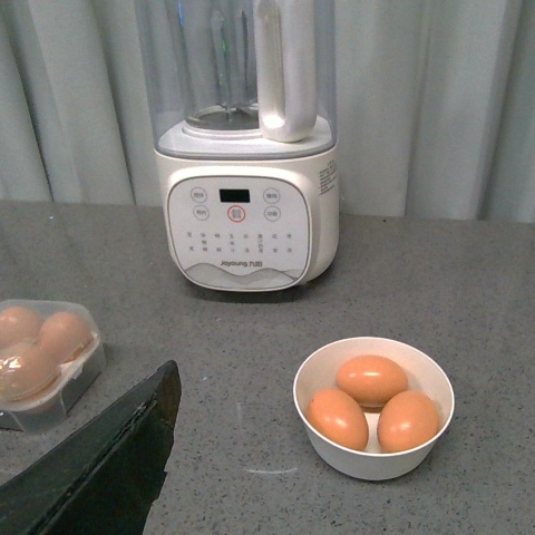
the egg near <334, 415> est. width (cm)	3
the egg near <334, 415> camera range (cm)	31
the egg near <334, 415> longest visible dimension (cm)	5
